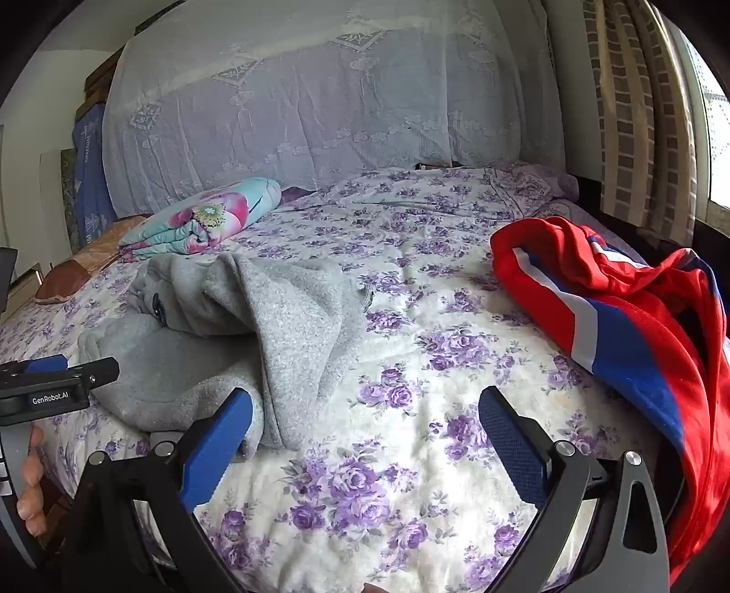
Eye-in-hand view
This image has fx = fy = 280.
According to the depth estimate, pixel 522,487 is 6.3 centimetres from the camera.
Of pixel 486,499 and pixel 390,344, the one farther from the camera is pixel 390,344.
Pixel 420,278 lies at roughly 39.8 centimetres from the camera.
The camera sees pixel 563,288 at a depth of 26.2 centimetres.
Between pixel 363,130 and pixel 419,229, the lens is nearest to pixel 419,229.
